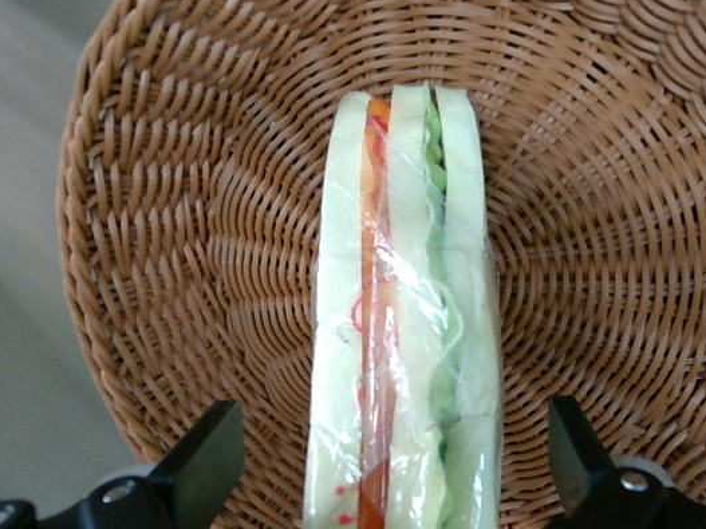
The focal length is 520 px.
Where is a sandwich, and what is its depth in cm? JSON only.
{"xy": [406, 330], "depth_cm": 13.0}
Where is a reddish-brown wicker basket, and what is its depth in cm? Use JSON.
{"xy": [641, 154], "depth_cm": 18.8}
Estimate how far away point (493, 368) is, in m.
0.136
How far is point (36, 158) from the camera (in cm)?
26.9
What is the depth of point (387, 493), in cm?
11.9
